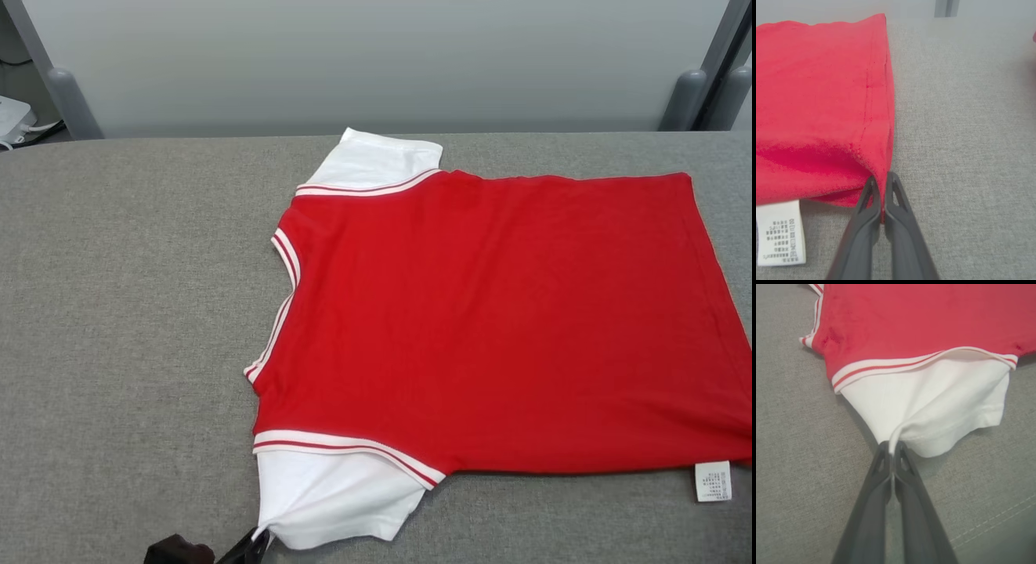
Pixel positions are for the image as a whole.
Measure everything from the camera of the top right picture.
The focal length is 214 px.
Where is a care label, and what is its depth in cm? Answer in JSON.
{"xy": [780, 232], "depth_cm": 10.5}
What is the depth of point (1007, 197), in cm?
12.4
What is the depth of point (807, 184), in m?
0.118
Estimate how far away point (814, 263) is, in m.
0.107
